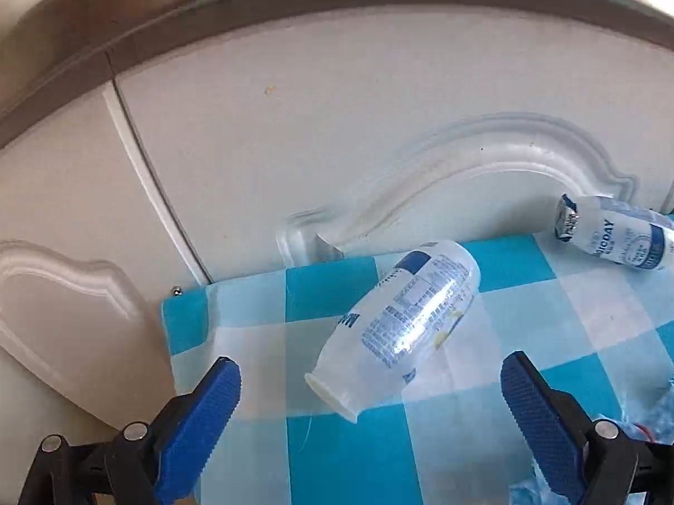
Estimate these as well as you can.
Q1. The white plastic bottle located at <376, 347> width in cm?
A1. ~4 centimetres

